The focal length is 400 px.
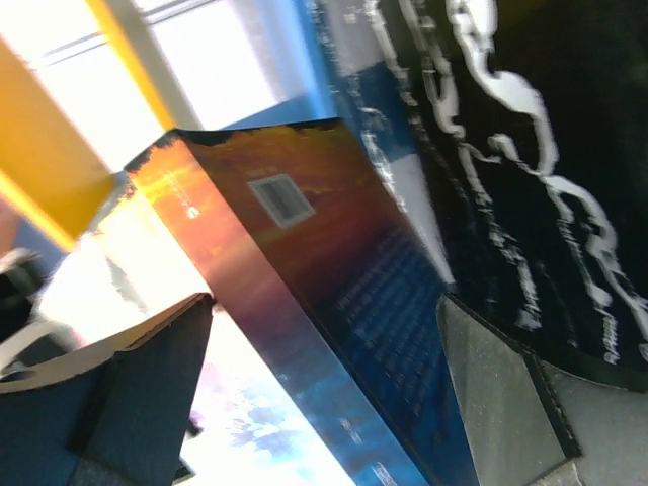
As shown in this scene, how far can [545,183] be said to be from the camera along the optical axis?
12.9cm

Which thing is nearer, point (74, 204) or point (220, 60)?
point (74, 204)

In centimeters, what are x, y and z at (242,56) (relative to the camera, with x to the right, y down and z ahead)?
(-18.8, -42.0, 86.5)

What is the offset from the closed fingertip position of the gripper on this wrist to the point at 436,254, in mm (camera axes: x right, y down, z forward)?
(75, -14, 116)

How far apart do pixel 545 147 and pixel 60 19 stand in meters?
0.959

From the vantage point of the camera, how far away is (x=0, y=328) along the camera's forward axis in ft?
0.813

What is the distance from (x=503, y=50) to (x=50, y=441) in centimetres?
14.7

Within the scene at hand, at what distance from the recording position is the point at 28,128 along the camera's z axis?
0.362 m

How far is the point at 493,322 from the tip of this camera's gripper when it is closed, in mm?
63

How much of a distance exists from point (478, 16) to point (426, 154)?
8.9 centimetres

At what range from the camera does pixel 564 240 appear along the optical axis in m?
0.132

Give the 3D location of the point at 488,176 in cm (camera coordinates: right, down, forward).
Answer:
(6.5, -2.9, 16.1)

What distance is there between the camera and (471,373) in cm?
11.4

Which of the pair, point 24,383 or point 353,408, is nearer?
point 24,383

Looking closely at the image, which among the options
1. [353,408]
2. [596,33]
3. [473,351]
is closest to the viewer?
[596,33]

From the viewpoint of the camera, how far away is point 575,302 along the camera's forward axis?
140 millimetres

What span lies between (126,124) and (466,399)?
931 mm

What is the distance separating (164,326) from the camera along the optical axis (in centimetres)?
10.7

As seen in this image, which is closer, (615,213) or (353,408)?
(615,213)

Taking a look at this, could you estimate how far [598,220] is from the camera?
11.3 centimetres

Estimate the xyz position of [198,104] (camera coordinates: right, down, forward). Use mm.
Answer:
(-285, -315, 871)

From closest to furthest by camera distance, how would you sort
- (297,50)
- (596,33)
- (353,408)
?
(596,33) → (353,408) → (297,50)

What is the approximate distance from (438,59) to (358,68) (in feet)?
0.349

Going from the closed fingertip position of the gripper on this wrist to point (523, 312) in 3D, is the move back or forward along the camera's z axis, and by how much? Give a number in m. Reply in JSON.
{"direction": "forward", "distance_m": 0.032}

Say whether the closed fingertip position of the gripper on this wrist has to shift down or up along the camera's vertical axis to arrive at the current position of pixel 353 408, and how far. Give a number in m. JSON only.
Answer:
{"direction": "down", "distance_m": 0.039}

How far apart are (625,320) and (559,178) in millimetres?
48

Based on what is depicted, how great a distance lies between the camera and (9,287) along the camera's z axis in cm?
24.4
